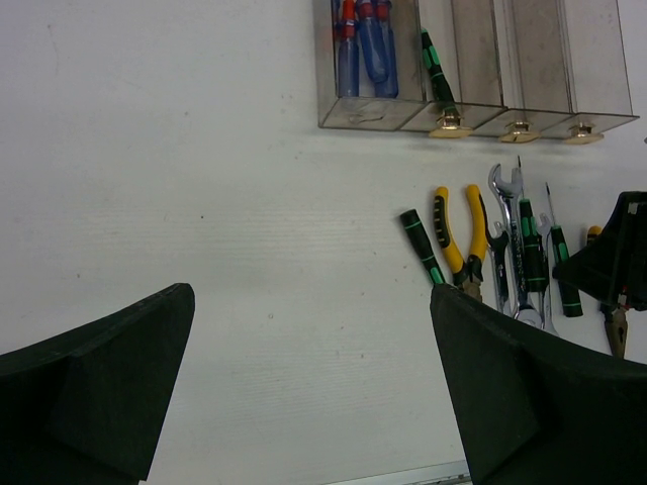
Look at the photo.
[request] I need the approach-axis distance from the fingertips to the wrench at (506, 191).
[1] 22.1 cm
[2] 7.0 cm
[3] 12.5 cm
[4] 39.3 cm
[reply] 1
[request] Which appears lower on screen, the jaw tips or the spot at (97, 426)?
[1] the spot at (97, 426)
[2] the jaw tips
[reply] 1
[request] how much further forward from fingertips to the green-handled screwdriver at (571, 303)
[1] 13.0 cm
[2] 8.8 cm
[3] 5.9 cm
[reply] 1
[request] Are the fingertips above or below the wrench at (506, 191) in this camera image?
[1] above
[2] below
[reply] 2
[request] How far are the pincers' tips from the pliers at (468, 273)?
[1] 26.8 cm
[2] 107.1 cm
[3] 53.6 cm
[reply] 1
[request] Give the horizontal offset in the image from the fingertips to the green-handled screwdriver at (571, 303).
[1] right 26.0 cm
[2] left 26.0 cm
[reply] 1
